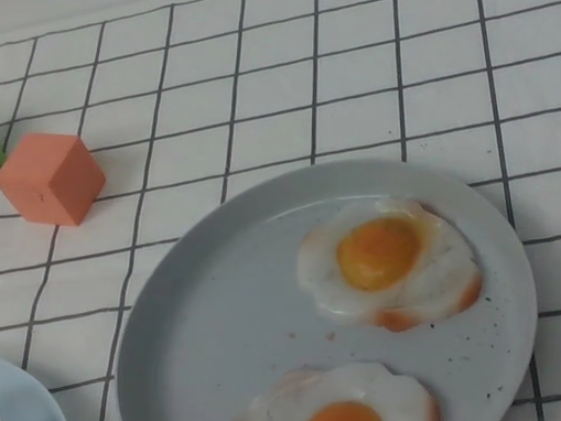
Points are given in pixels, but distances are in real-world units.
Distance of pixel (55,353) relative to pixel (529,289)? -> Approximately 9.0 inches.
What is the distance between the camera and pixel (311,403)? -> Approximately 16.3 inches.
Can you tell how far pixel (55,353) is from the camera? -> Approximately 19.3 inches.
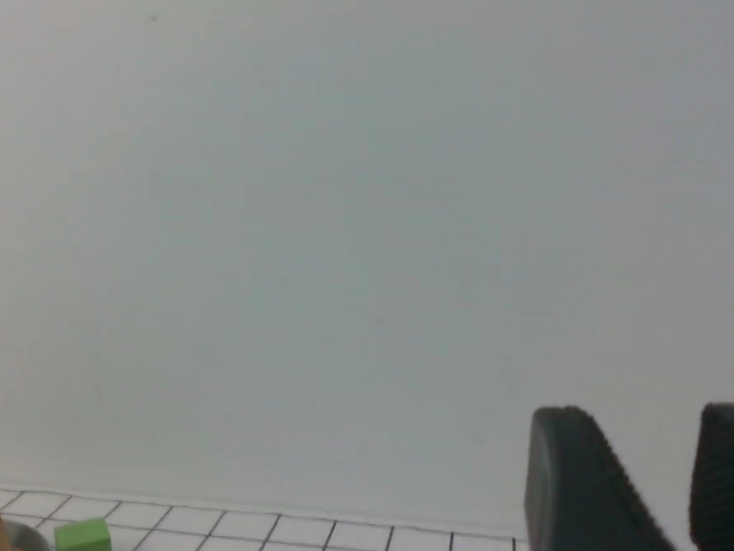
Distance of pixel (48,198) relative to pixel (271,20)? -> Approximately 9.6 inches.
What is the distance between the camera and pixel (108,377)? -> Approximately 25.7 inches.
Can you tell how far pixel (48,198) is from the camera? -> Approximately 24.7 inches.
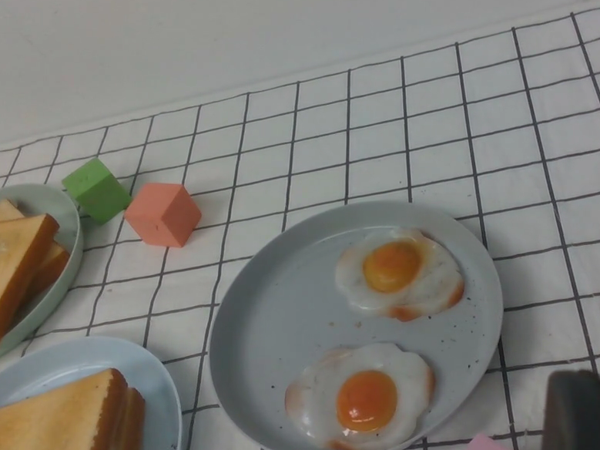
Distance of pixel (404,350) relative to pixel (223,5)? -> Approximately 13.7 inches.
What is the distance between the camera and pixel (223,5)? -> Approximately 23.9 inches.
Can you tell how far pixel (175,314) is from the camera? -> Approximately 19.7 inches.
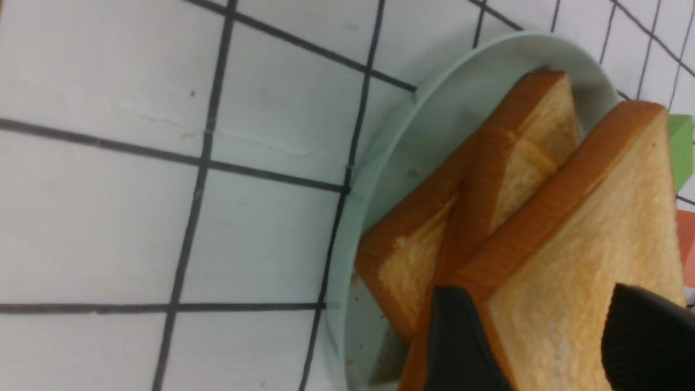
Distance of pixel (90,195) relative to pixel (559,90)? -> Approximately 6.4 inches.
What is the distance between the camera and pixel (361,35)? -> Approximately 6.1 inches.
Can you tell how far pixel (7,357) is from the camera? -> Approximately 4.3 inches.
